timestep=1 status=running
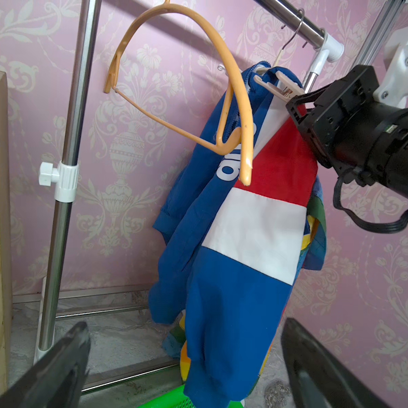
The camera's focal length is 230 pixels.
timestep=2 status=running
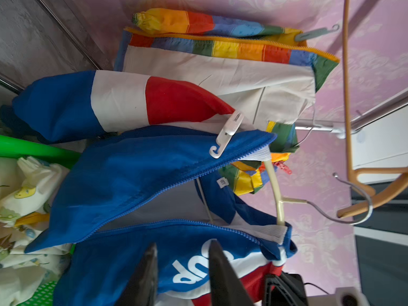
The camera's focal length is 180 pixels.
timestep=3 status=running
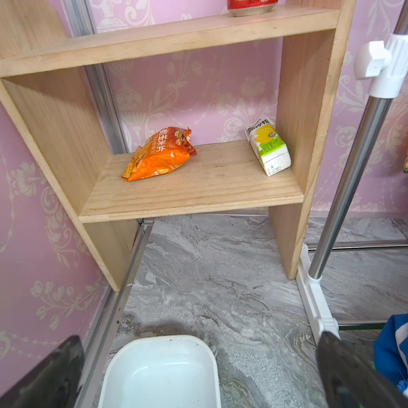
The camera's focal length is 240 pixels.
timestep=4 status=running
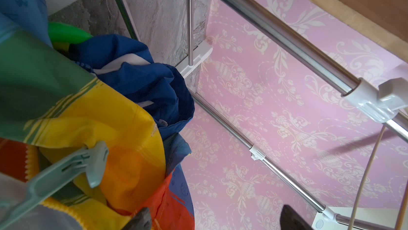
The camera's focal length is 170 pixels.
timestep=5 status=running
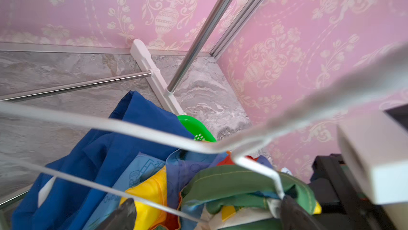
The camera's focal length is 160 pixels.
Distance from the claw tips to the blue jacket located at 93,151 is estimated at 193 mm.
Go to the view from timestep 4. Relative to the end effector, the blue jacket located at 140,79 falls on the left.
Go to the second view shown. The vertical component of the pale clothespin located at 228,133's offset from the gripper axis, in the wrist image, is 10 mm up.
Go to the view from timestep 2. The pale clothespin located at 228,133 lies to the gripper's right.
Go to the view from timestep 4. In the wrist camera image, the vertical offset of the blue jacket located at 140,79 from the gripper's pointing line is 28 mm up.
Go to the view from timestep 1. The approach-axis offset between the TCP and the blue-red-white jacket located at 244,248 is 172 mm.
